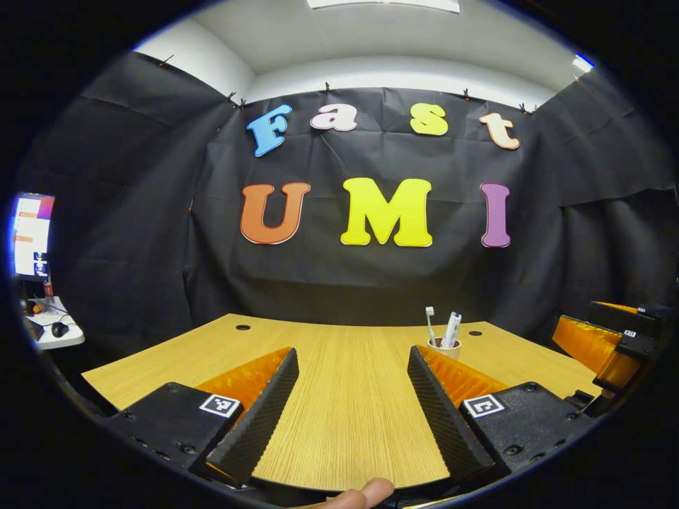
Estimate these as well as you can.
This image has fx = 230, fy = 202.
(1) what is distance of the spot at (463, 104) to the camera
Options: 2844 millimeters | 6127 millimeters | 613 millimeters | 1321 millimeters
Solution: 613 millimeters
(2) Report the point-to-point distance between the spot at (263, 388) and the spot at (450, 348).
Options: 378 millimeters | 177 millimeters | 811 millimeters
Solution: 378 millimeters
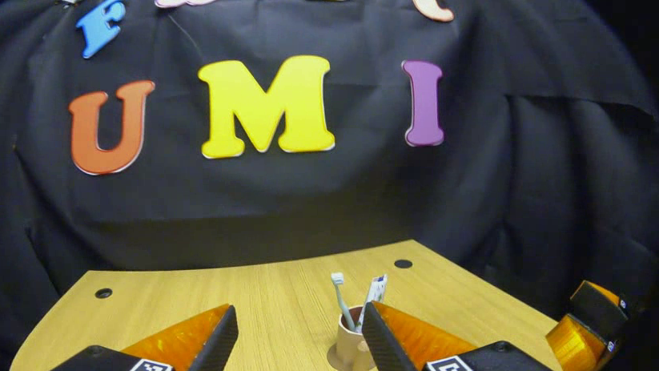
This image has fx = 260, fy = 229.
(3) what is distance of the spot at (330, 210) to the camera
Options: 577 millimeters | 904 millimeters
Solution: 577 millimeters
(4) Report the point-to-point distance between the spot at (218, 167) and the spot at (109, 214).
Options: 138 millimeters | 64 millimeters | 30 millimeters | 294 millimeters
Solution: 294 millimeters
